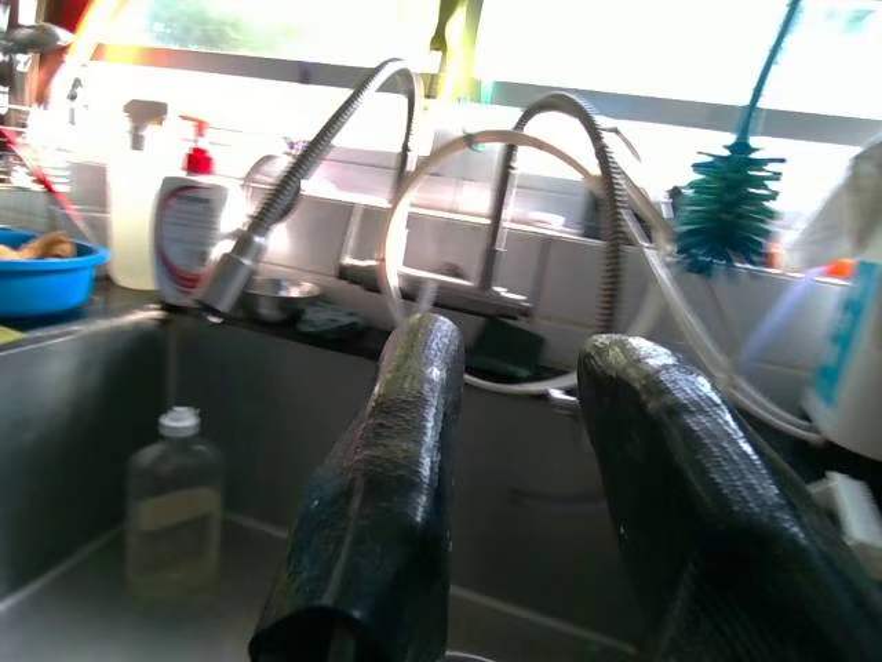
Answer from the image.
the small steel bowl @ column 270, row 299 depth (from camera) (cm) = 55.0
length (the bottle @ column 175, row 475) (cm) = 17.7
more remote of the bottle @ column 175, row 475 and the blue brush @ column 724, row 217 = bottle
